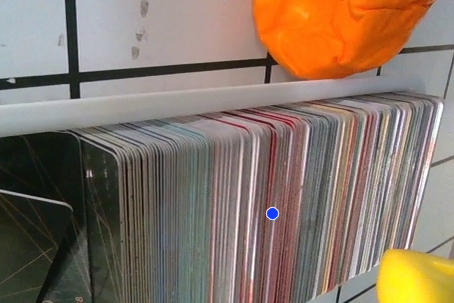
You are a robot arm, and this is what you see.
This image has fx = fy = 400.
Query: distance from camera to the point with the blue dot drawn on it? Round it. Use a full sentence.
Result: The distance from the camera to the point with the blue dot drawn on it is 0.14 m.
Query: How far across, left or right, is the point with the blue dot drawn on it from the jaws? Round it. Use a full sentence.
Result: In the left-right direction, the point with the blue dot drawn on it is displaced from the claw by 0.03 m to the right.
